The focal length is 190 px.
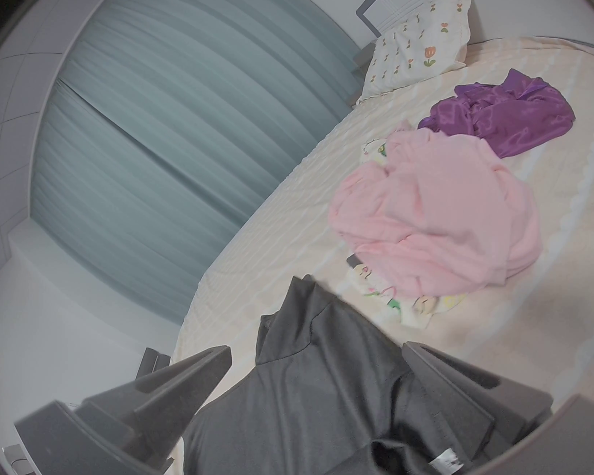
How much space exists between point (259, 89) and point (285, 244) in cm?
120.5

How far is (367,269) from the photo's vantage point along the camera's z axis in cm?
20.2

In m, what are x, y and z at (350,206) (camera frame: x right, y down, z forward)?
(0.062, -0.037, 0.211)

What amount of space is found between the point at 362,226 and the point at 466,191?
105mm

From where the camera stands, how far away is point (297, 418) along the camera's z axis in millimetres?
160

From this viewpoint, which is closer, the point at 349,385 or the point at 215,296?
the point at 349,385

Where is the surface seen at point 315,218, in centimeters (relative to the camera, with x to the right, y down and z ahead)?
(4.3, -4.5, 44.8)

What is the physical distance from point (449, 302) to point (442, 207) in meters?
0.084

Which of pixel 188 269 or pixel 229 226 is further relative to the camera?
pixel 188 269

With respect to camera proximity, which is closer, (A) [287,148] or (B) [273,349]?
(B) [273,349]

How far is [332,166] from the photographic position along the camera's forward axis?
587 millimetres

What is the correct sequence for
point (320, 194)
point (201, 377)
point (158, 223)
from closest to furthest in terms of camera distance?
1. point (201, 377)
2. point (320, 194)
3. point (158, 223)

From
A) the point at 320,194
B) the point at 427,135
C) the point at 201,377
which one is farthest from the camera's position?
the point at 320,194

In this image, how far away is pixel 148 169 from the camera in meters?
1.228

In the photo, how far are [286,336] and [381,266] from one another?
0.539ft

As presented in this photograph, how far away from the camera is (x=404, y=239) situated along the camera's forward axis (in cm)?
15.7

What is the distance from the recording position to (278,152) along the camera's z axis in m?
1.319

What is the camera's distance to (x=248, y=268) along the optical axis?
61.7 cm

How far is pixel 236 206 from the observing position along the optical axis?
1.476m

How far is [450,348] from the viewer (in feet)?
0.355

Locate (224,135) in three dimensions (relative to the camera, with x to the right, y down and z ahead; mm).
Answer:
(-519, -721, 1213)

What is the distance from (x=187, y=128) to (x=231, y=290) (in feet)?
4.031

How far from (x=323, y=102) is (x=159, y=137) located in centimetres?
121.6
